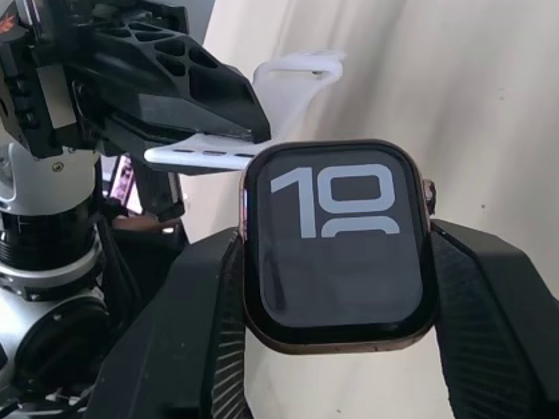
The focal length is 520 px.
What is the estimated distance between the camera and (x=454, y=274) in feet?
0.277

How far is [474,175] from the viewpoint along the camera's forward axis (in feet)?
0.596

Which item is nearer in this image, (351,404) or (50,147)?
(50,147)

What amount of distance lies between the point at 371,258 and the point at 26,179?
0.216 meters

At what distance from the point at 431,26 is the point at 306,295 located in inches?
6.81

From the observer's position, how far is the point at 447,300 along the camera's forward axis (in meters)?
0.087

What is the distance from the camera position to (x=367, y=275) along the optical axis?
0.093 metres

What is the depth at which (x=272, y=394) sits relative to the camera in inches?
11.53

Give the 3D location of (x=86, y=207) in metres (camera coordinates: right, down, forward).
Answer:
(-0.107, -0.001, 0.291)

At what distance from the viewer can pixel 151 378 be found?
6.2 cm

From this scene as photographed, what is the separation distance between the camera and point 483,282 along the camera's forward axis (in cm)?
7.2

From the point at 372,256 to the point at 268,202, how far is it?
2.2 centimetres

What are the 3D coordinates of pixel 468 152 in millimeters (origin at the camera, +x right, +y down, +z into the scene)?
(67, -20, 186)

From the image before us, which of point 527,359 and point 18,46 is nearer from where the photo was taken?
point 527,359

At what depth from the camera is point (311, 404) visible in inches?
10.05

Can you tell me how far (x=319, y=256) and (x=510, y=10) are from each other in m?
0.138

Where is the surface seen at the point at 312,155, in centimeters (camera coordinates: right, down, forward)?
(0.6, -1.1, 10.4)

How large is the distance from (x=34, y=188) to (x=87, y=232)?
0.168 ft

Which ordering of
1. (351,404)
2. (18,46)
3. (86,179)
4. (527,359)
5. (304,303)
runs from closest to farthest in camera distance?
(527,359) < (304,303) < (18,46) < (351,404) < (86,179)

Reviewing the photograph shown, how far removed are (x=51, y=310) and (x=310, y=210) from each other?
27.7cm

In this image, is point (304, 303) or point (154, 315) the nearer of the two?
point (154, 315)

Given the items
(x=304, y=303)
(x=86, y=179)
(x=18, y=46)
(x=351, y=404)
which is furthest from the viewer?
(x=86, y=179)

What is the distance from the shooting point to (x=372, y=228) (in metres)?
0.097
